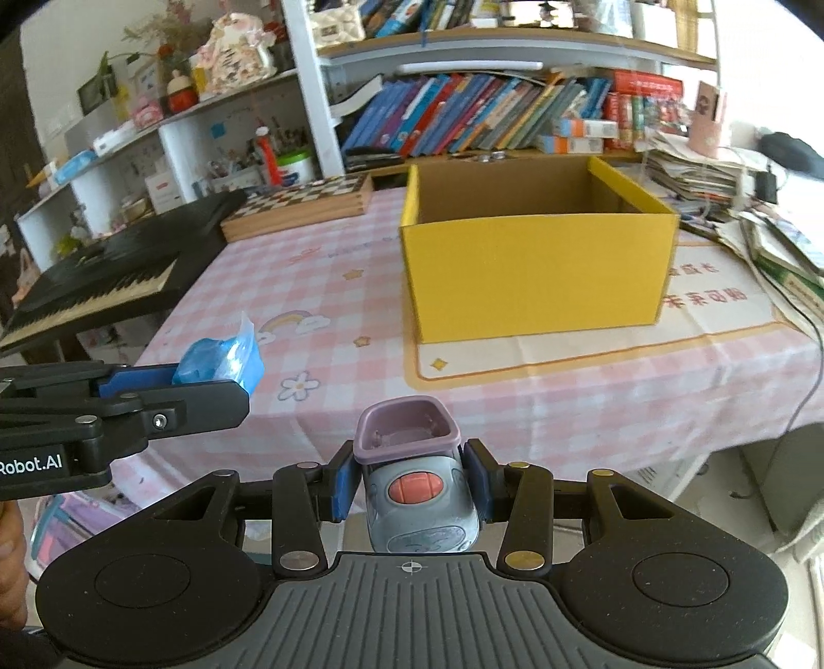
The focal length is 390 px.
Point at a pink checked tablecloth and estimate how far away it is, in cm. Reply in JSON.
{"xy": [320, 294], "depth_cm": 45.7}
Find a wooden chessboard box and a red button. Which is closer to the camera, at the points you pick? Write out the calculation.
Wooden chessboard box: pixel (304, 204), depth ≈ 62.8 cm
Red button: pixel (415, 481), depth ≈ 10.8 cm
Compare the depths: 10.8 < 62.8
Closer: red button
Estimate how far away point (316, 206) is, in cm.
63.0
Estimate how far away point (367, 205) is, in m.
0.67
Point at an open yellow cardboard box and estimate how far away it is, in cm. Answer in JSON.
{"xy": [536, 268], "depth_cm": 29.5}
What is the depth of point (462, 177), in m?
0.44
